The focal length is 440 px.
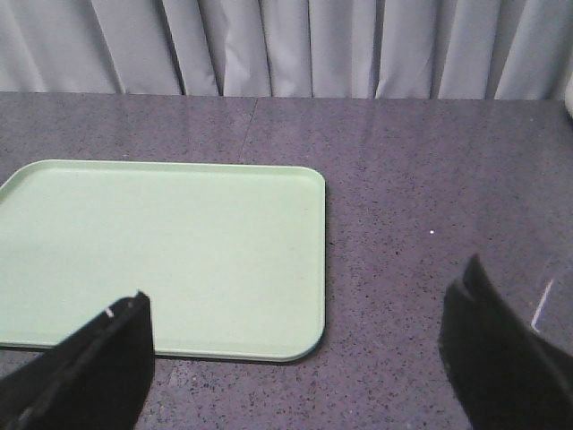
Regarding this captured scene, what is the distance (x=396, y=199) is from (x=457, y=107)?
0.270m

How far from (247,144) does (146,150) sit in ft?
0.447

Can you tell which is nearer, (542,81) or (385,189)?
(385,189)

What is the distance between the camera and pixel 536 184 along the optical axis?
1.721ft

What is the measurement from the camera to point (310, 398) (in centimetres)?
32.2

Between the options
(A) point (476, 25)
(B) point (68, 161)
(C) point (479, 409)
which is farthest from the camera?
(A) point (476, 25)

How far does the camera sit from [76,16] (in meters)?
0.693

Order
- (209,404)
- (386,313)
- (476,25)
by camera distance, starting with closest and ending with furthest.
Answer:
(209,404)
(386,313)
(476,25)

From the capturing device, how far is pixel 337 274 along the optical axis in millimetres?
415

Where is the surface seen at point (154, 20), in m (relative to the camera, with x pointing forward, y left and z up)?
(0.684, 0.199, 0.284)

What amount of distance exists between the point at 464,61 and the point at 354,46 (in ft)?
0.565

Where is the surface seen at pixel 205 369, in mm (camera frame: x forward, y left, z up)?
(340, 60, -126)

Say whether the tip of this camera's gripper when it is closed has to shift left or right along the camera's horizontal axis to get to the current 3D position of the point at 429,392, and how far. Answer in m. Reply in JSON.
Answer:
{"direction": "right", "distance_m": 0.103}

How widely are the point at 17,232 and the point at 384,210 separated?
1.279 ft

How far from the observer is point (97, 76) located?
2.466 ft

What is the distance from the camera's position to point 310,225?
0.466 meters

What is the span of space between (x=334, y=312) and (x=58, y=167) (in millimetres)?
396

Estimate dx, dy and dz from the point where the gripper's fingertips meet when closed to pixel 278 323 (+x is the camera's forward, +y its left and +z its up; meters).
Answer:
(0.253, 0.007, -0.068)

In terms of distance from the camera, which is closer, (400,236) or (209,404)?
(209,404)

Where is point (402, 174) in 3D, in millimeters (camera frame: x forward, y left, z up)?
(546, -147, 38)

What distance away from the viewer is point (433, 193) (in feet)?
1.691

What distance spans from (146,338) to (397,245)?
365mm

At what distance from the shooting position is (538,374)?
7.4 centimetres

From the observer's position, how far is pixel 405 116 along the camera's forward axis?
671mm

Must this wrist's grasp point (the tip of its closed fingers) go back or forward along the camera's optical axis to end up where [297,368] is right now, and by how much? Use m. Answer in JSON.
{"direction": "forward", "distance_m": 0.224}

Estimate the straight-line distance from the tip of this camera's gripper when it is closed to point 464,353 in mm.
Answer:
41

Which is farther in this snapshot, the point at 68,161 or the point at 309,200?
the point at 68,161
